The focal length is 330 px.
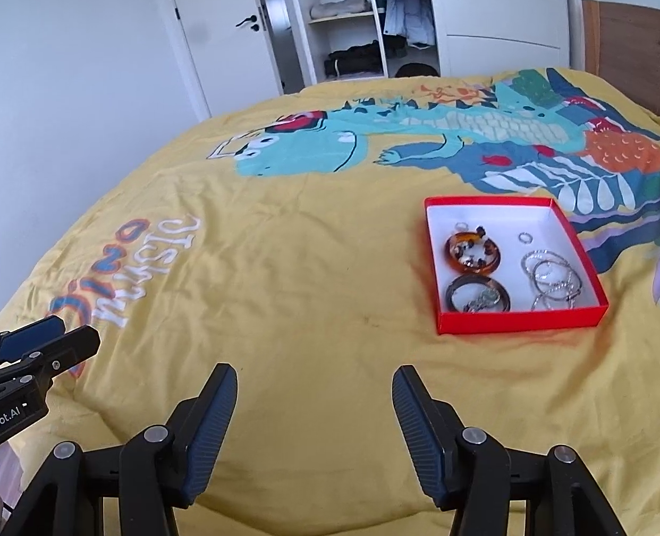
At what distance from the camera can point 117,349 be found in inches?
14.22

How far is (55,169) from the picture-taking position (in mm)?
1224

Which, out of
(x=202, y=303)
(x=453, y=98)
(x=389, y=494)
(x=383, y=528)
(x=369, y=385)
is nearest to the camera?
(x=383, y=528)

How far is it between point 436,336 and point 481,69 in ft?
5.261

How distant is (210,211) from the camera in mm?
598

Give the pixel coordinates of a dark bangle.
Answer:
(477, 294)

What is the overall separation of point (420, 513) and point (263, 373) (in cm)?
20.3

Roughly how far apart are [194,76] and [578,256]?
2672mm

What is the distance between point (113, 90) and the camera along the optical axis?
4.925 ft

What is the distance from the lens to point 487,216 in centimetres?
43.8

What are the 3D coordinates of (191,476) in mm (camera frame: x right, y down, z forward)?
(-33, 49, 61)

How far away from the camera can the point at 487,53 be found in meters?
1.243

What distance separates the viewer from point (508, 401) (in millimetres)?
246

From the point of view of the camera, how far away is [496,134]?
0.650 m

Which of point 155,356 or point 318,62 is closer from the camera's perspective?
point 155,356

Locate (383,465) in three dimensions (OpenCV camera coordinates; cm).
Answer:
(4.6, 16.1, 23.1)

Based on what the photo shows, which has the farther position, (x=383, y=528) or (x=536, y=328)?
(x=536, y=328)

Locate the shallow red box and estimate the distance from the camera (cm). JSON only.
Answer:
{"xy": [520, 321], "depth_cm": 28.9}

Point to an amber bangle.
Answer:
[472, 249]

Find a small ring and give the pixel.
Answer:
(525, 238)

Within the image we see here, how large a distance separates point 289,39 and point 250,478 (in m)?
2.234
